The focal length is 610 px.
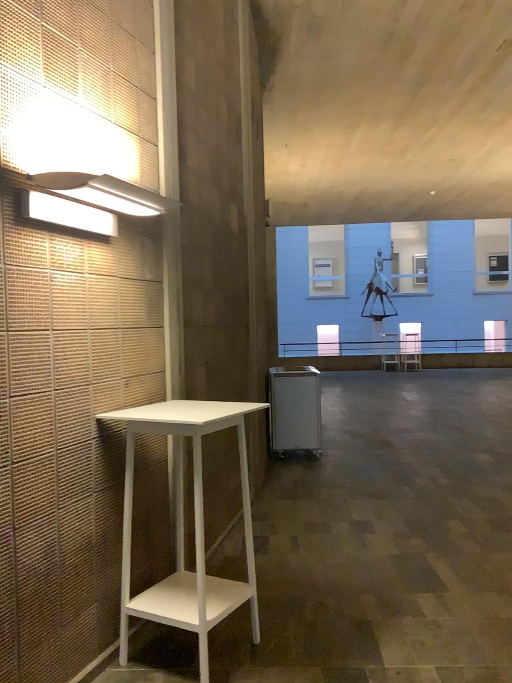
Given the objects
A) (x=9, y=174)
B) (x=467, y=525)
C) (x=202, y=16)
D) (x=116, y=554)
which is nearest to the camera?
(x=9, y=174)

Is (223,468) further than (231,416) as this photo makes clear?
Yes

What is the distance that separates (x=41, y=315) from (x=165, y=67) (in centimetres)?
179

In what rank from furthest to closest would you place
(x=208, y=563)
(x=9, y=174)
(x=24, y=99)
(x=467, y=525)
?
1. (x=467, y=525)
2. (x=208, y=563)
3. (x=24, y=99)
4. (x=9, y=174)

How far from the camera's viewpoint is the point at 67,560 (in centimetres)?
264

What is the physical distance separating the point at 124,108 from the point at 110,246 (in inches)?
28.8

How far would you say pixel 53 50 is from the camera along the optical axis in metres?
2.57

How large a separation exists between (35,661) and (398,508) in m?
3.28

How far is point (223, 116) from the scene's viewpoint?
4.70 meters

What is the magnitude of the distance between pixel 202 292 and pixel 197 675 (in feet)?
7.91

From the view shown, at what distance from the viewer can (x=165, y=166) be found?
344 centimetres

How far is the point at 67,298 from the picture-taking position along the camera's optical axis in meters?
2.65

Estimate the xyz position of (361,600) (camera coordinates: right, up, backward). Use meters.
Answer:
(0.59, -1.44, -3.41)

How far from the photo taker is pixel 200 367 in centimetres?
419

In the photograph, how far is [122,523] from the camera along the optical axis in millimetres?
2915

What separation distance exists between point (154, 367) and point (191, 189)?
1381mm

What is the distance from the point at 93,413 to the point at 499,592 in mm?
2503

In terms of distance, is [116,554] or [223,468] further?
[223,468]

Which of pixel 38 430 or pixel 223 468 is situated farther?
pixel 223 468

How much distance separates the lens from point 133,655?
2.90m

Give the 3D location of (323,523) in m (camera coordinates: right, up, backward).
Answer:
(0.52, -1.39, -4.71)

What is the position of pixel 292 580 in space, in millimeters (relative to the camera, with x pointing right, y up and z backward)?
(218, -1443, -3701)

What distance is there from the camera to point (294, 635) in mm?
3065
